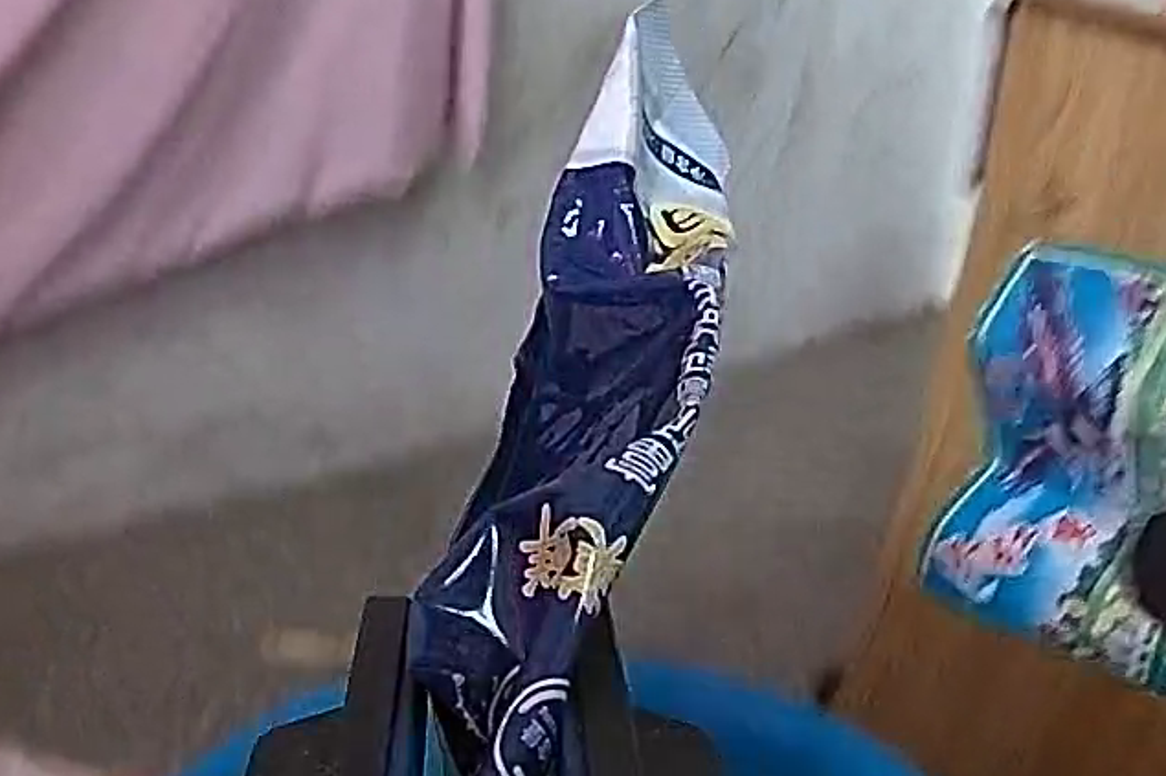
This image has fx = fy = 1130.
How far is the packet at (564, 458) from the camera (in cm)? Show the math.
Physical size ≈ 1.6 cm
Edge pixels: (500, 436), (660, 491)
Size in the image = √((660 - 500)² + (491 - 436)²) = 169 px
Distance from the camera = focal length × physical size / size in the image = 1130 × 1.6 / 169 = 10.7 cm
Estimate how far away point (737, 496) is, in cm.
141.6
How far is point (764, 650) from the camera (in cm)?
114.1
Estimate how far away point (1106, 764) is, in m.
0.657
